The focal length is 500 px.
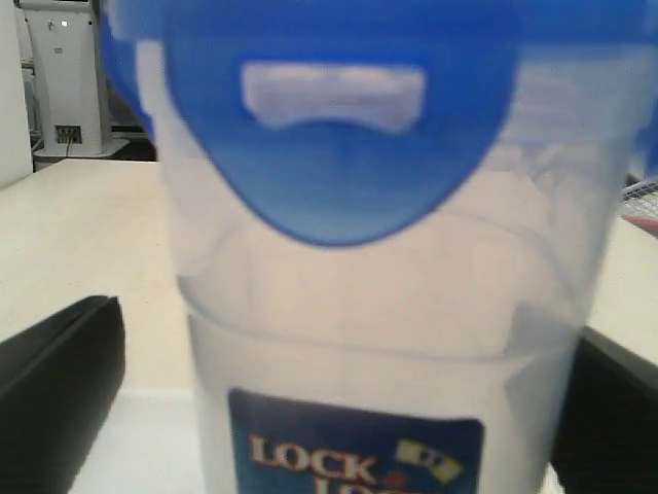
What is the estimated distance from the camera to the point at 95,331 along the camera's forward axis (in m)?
0.11

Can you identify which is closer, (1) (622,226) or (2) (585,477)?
(2) (585,477)

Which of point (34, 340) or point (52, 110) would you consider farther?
point (52, 110)

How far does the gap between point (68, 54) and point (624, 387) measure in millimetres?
2659

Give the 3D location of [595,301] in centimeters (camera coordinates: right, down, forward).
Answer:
(19.1, 5.5, 36.4)

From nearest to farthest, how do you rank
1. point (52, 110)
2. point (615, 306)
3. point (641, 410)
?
point (641, 410)
point (615, 306)
point (52, 110)

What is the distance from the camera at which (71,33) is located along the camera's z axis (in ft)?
7.50

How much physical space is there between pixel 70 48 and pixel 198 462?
8.288 feet

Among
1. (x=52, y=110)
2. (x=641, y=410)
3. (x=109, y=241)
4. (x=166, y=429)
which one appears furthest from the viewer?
(x=52, y=110)

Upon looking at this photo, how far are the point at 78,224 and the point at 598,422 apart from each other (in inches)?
18.82

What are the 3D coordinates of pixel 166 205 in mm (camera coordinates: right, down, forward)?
(-171, -19, 537)

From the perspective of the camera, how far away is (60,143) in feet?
8.00

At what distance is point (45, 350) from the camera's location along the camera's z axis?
90mm

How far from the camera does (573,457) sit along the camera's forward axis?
99 millimetres

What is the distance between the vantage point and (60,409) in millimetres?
95

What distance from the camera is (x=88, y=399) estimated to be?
105 millimetres

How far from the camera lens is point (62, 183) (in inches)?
23.80

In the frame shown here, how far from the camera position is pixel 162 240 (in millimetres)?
445

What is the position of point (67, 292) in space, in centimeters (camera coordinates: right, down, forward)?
(-18.0, 4.8, 35.3)

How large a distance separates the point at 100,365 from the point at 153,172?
58.9 centimetres

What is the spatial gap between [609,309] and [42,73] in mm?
2580

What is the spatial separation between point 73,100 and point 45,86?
127 mm

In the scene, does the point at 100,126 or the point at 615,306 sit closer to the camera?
the point at 615,306
